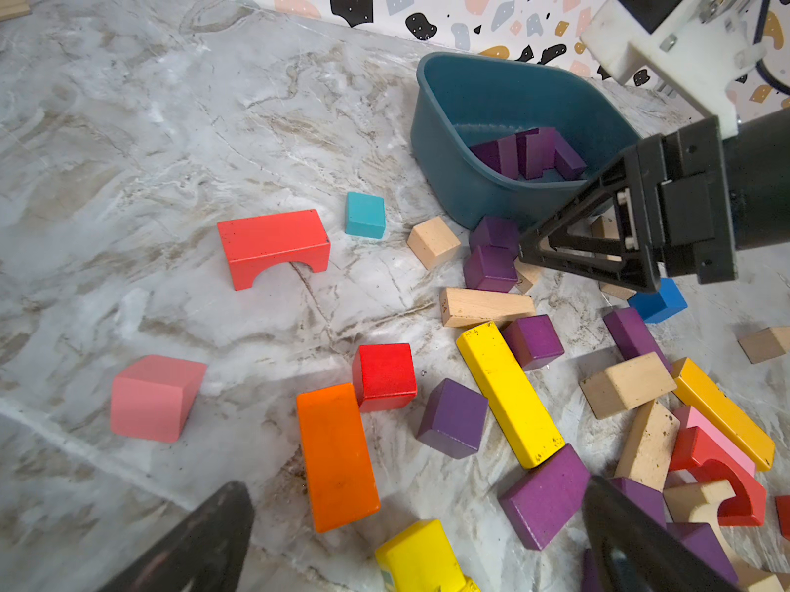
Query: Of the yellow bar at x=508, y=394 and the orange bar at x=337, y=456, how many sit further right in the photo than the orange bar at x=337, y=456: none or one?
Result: one
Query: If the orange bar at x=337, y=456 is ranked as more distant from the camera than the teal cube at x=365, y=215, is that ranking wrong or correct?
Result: wrong
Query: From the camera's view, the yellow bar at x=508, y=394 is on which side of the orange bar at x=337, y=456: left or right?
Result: right
